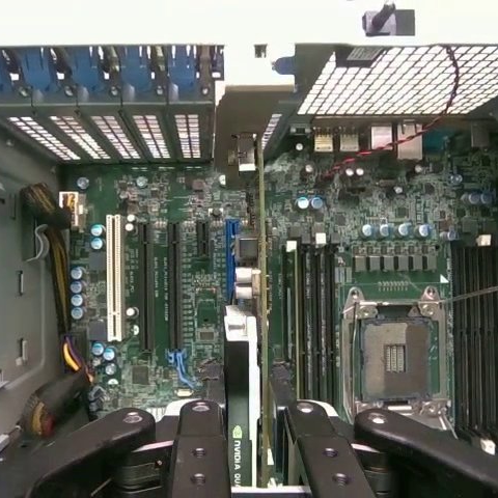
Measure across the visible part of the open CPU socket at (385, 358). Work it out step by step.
True span ~ 7.8 cm
Edge pixels: (340, 359), (447, 357)
Apparent span = sqrt((447 - 340)**2 + (359 - 357)**2) = 107 px
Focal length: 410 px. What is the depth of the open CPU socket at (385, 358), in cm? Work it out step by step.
Distance = focal length * true span / apparent span = 410 * 7.8 / 107 = 29.9 cm
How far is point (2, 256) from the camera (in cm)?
21.0
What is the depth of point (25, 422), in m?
0.216
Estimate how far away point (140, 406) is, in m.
0.285
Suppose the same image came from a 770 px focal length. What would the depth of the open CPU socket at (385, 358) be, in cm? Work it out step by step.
Distance = focal length * true span / apparent span = 770 * 7.8 / 107 = 56.1 cm
